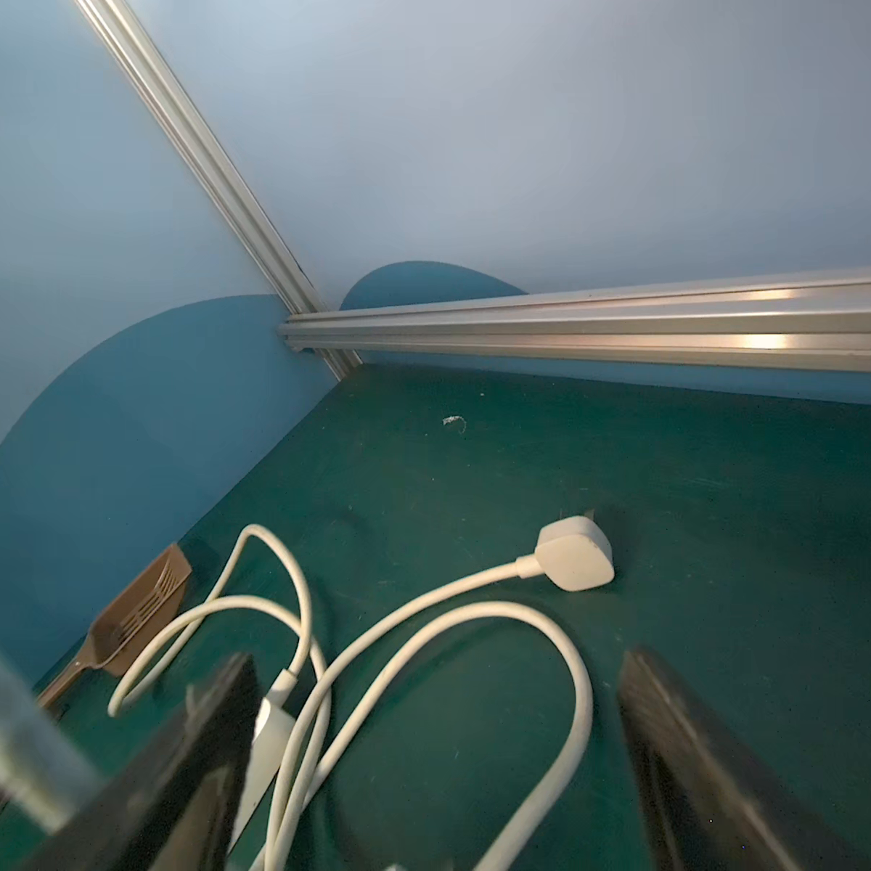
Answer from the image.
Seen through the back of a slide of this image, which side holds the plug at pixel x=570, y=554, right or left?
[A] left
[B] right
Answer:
[A]
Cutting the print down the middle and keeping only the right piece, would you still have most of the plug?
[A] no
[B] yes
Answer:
[B]
